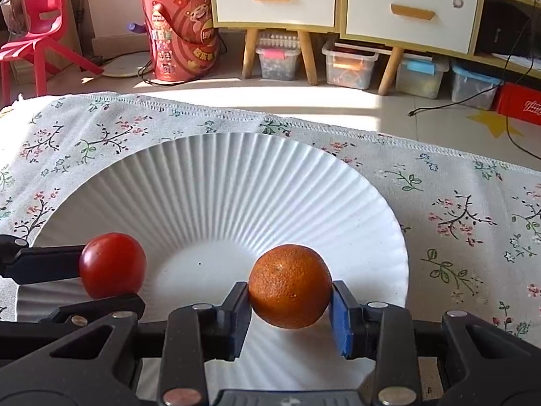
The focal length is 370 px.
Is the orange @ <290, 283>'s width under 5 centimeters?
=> yep
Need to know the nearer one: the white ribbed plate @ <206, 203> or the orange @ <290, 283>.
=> Should be the orange.
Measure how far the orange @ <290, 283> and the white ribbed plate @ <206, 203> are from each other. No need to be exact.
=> Somewhere around 0.12 meters.
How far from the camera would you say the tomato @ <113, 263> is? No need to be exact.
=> The camera is 0.16 meters from the tomato @ <113, 263>.
